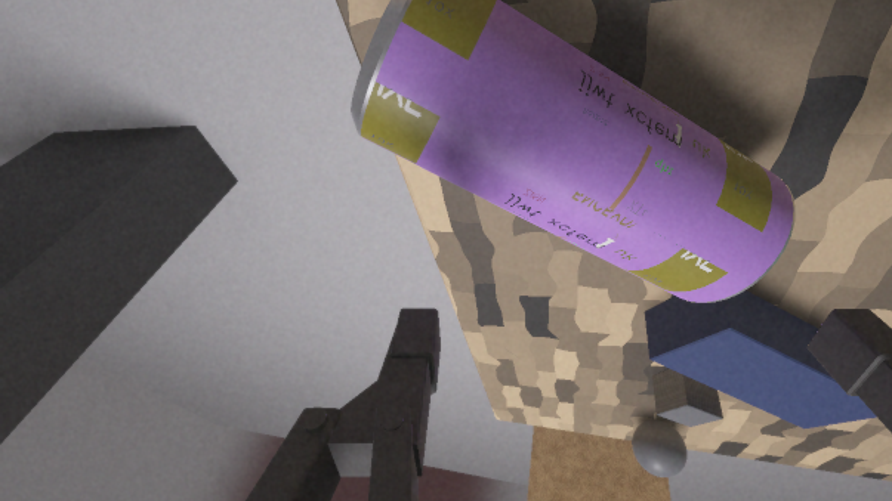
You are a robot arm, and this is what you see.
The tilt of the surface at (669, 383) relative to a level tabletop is 90°.
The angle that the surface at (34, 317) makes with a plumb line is 0°.
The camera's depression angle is 36°.
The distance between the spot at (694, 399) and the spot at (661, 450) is 9.5 centimeters.
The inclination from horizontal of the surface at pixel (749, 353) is 0°.
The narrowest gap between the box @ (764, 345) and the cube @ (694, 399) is 3.0 centimeters.
